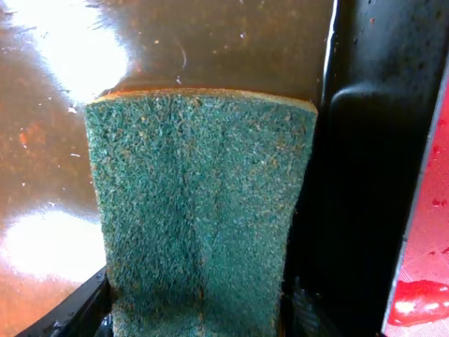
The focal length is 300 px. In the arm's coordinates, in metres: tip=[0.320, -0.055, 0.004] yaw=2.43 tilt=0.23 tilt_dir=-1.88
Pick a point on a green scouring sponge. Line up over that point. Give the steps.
Green scouring sponge: at (199, 206)
Spot straight below the gripper: (202, 276)
Gap right in the picture ≈ 0.000 m
Gap up in the picture ≈ 0.028 m
Picture right, in the arm's axes = (cos(yaw), sin(yaw)) = (cos(2.43), sin(2.43)) = (-0.757, 0.653)
Picture up, in the arm's axes = (-sin(yaw), cos(yaw)) = (-0.653, -0.757)
Move = gap right × picture right + gap up × picture up = 0.000 × (-0.757, 0.653) + 0.028 × (-0.653, -0.757) = (-0.018, -0.021) m
Target = tip + move = (0.320, -0.055) + (-0.018, -0.021) = (0.302, -0.076) m
Distance to move = √((-0.018)² + (-0.021)²) = 0.028 m
Lined up already (within 0.02 m)? 0.028 ≥ 0.02, so no
